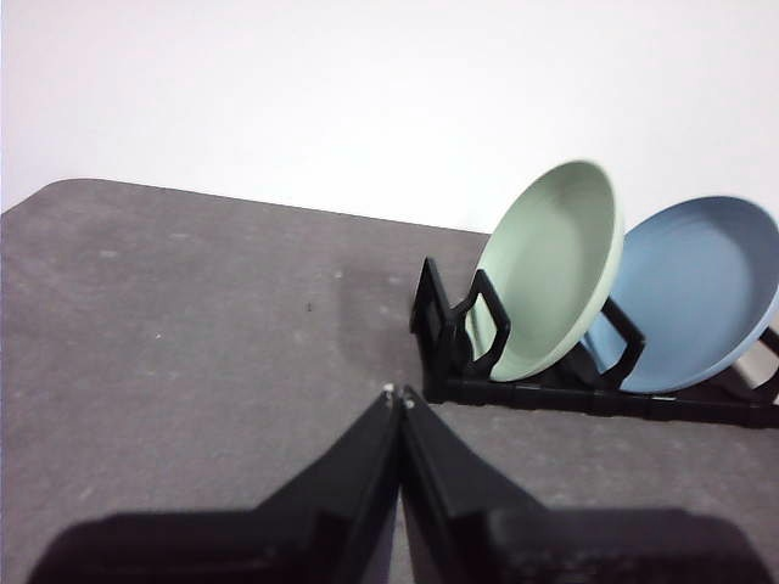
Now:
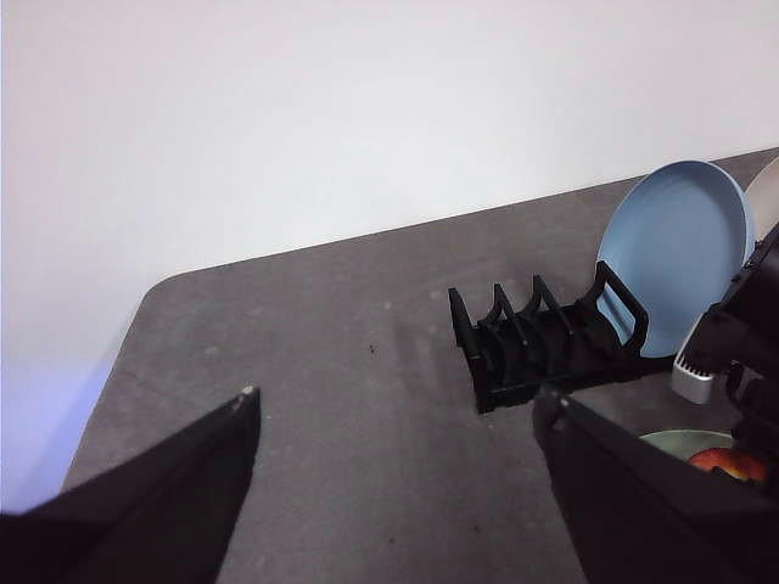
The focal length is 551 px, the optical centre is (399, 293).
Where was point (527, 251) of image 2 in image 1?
hidden
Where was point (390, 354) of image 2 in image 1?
[329, 318]
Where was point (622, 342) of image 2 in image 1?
[601, 369]
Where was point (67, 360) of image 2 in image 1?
out of view
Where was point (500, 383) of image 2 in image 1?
[460, 375]
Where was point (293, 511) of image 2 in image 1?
[155, 444]
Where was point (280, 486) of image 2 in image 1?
[147, 411]
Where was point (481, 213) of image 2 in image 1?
[456, 231]
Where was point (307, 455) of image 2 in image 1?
[195, 388]
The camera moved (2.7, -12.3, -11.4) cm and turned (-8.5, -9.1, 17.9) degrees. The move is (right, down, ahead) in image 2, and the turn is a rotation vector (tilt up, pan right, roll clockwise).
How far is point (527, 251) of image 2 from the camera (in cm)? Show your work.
Same point in image 1: hidden, so can't triangulate
Depth ~ 78.5 cm
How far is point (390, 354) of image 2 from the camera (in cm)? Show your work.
Same point in image 1: (329, 318)
Lens distortion: small
Corrected for the turn = (329, 318) rotated by (8.5, 9.1, -17.9) degrees = (414, 244)
Parallax in y = 244 - 354 = -110 px
Pixels from centre = 244 - 293 = -49 px
Depth = (focal length * move down - pixels from centre * move ahead) / parallax = (551 * (-12.3) - (-49) * (-11.4)) / (-110) = (-6777.3 - 558.6) / (-110) = -7335.9 / (-110) = 66.7 cm
